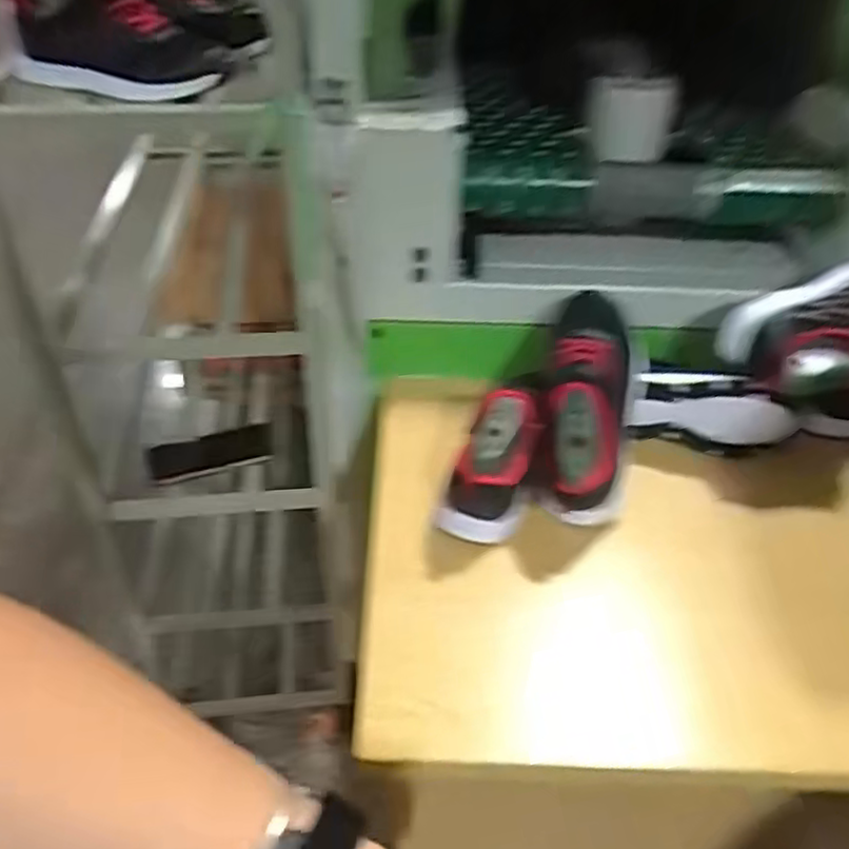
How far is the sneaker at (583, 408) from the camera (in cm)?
71.2
